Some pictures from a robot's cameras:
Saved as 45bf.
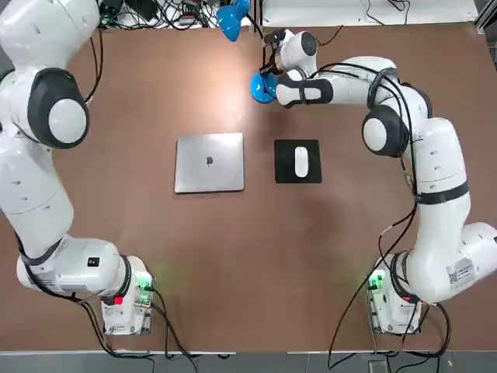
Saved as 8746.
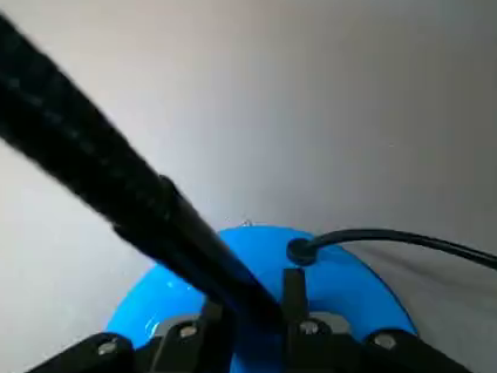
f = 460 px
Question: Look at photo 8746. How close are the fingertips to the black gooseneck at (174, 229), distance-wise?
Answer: 3.7 inches

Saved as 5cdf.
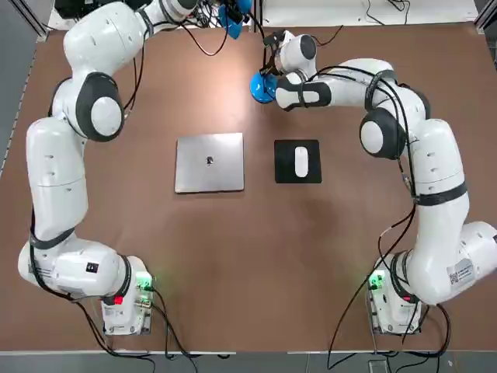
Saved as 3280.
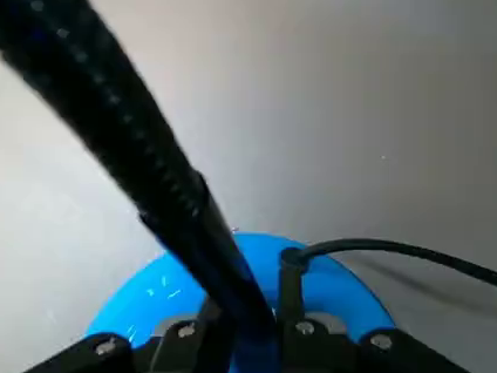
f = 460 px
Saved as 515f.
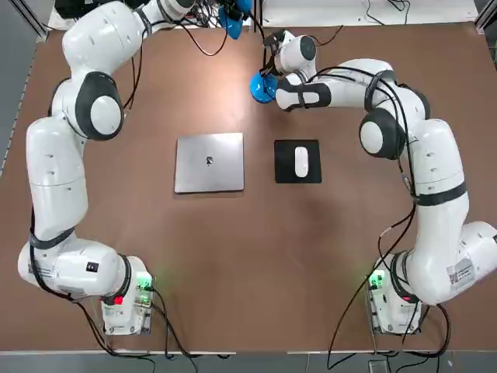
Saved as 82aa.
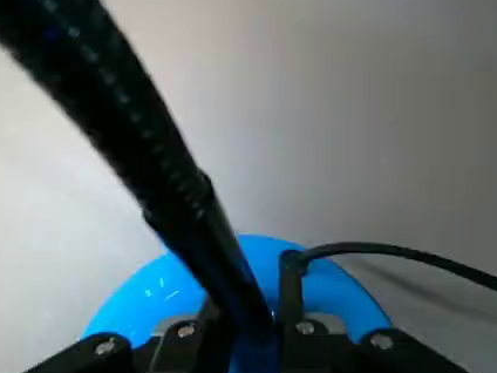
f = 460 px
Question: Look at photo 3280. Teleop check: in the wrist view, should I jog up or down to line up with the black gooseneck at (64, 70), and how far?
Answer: up 2.9 inches

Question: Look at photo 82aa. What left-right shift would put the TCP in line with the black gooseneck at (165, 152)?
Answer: left 0.3 inches

